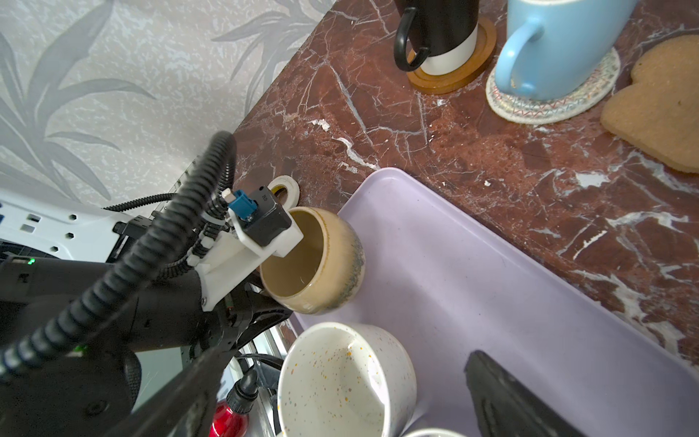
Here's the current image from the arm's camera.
Tell me the distance from the camera to the spot at pixel <346, 91>. [millimeters] 415 millimetres
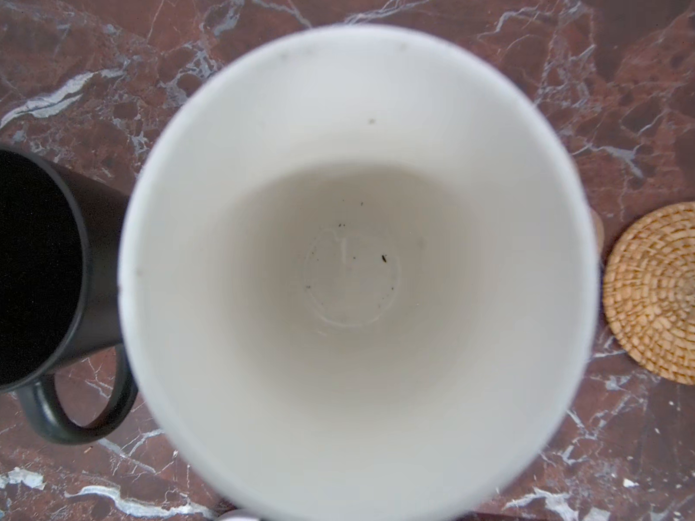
Tell me the distance from the camera to the spot at pixel <164, 33>. [millimeters] 220 millimetres
